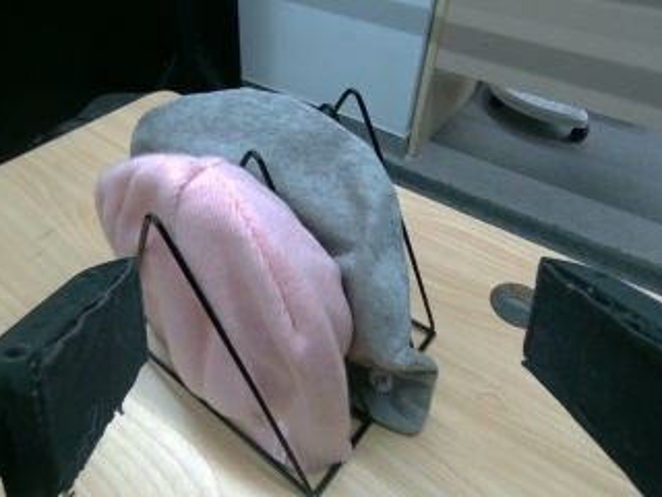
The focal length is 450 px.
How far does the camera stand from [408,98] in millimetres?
1447

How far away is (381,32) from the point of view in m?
1.36

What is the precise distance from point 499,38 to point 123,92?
1239 millimetres

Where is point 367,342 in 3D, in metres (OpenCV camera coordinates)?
(0.018, 0.049, 0.238)

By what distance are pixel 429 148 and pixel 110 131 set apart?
1258 mm

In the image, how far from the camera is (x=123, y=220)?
213mm

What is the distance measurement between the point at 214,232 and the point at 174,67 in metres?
1.45

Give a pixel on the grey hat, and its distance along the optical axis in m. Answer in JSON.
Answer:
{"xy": [315, 164], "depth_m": 0.233}

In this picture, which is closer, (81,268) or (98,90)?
(81,268)

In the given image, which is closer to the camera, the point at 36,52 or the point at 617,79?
the point at 617,79

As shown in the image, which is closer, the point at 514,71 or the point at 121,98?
the point at 514,71

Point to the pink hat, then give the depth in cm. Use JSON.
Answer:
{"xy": [243, 288], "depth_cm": 19.2}

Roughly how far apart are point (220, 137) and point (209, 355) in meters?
0.12

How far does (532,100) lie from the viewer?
1678mm

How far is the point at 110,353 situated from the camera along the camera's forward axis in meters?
0.07

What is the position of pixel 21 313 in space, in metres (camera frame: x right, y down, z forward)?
(-0.259, 0.055, 0.355)

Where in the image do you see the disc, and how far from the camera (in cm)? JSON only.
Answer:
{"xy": [512, 303], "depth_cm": 39.8}

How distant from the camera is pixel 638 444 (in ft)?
0.23

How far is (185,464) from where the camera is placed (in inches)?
11.16

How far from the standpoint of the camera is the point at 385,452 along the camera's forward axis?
0.983 ft
